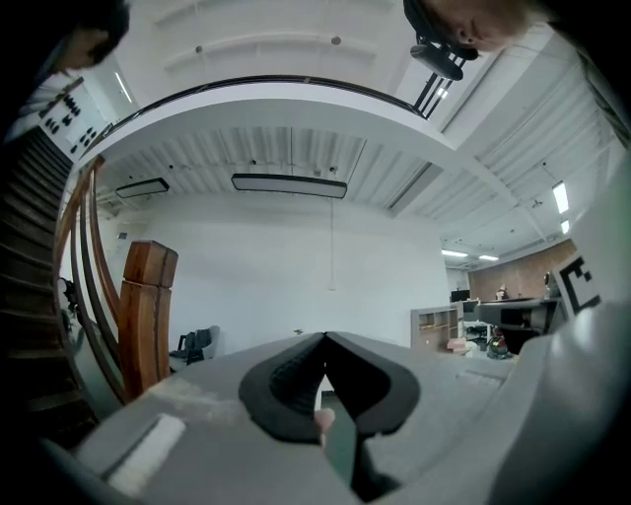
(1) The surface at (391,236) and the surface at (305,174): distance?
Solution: 4.9 feet
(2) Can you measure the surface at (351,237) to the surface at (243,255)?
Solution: 4.6 feet
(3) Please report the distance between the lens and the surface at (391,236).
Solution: 6.8 feet
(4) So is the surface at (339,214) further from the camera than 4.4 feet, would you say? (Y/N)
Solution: Y
